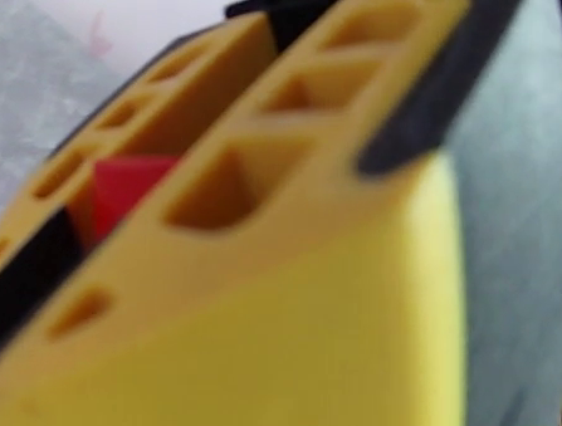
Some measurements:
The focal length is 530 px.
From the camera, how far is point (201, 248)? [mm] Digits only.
31
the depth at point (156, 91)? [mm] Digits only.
65
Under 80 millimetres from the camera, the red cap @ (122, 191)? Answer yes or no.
Yes.
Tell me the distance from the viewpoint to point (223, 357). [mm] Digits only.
27
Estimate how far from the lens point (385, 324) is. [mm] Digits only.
27
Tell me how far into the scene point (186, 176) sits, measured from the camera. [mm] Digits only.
42
